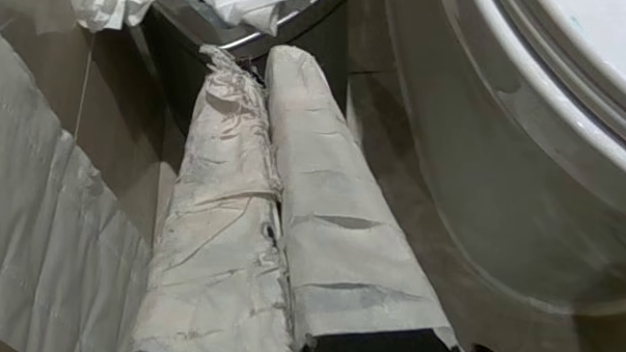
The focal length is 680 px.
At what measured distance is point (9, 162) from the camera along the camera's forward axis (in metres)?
0.25

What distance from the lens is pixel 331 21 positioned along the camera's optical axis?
637 millimetres

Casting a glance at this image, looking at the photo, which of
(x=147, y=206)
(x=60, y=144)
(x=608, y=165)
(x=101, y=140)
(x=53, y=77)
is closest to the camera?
(x=60, y=144)

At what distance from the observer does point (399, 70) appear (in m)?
0.96

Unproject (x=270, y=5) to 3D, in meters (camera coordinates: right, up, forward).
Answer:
(-0.038, 0.151, 0.593)

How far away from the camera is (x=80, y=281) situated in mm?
321

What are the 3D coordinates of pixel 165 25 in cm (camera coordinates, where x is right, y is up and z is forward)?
(-13.9, 14.1, 61.7)

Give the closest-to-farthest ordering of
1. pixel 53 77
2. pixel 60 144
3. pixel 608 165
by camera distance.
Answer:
pixel 60 144 < pixel 608 165 < pixel 53 77

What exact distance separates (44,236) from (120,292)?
106 millimetres

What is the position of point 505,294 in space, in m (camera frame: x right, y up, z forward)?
(0.201, -0.125, 0.790)

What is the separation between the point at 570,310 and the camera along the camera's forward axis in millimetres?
776

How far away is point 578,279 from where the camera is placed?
700 mm

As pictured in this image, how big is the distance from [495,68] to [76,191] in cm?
27.6

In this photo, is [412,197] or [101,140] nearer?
[101,140]

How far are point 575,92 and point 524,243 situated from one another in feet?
1.05

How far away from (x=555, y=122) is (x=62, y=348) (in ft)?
0.98

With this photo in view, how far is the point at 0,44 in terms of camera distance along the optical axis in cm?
24.4

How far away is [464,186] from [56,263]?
53.1 centimetres

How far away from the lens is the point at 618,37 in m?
0.38

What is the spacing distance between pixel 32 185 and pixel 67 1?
0.35 m

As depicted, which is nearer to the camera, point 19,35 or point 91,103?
point 19,35

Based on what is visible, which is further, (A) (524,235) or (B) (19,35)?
(A) (524,235)

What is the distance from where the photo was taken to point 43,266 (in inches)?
11.03
